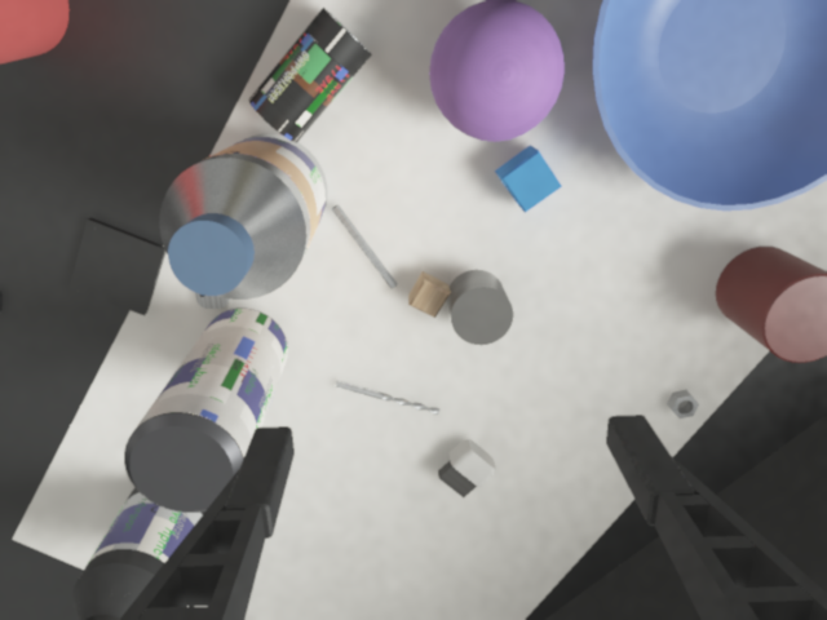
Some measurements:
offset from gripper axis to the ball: Right by 1.3 in; up by 2.7 in.
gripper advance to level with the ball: 7.5 in.
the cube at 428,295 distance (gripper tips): 9.6 in.
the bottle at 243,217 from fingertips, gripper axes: Left by 2.9 in; up by 0.6 in; forward by 5.4 in.
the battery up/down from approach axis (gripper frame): Up by 2.6 in.
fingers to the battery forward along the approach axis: 8.8 in.
